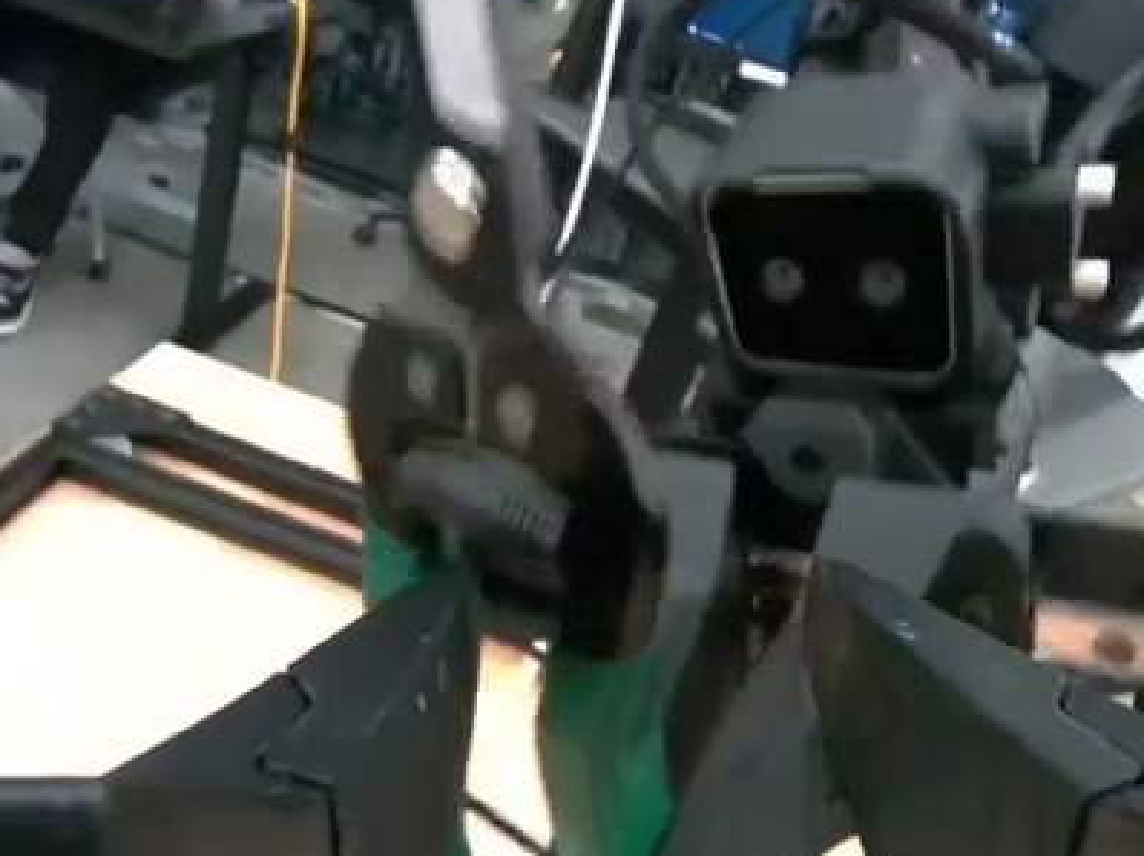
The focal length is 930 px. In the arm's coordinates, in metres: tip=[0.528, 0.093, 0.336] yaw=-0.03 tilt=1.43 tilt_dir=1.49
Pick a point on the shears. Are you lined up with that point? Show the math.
Shears: at (501, 458)
Spot straight below the gripper: (611, 660)
Gap right in the image ≈ -0.021 m
Gap up in the image ≈ 0.001 m
Image right, in the arm's axes = (cos(yaw), sin(yaw)) = (cos(-0.03), sin(-0.03)) = (1.000, -0.030)
Image up, in the arm's axes = (-sin(yaw), cos(yaw)) = (0.030, 1.000)
Move = gap right · image right + gap up · image up = -0.021 · (1.000, -0.030) + 0.001 · (0.030, 1.000) = (-0.021, 0.002) m
Goal = tip + move = (0.528, 0.093) + (-0.021, 0.002) = (0.507, 0.095) m
Length of the move = √((-0.021)² + 0.002²) = 0.021 m
Lined up (within 0.02 m)? 0.021 ≥ 0.02, so no
